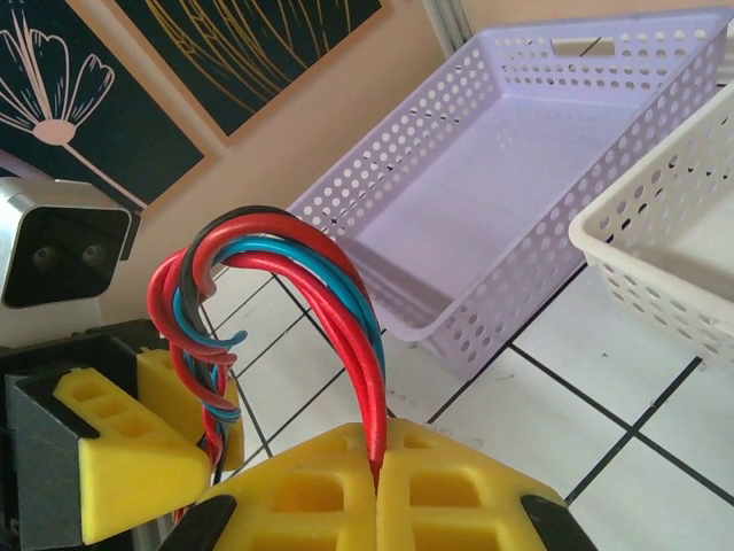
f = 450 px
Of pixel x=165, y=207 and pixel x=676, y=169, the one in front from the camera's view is pixel x=676, y=169.
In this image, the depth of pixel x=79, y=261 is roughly 7.1 in.
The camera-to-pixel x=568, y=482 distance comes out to 10.2 in.
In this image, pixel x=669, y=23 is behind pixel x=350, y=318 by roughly 10.8 in.
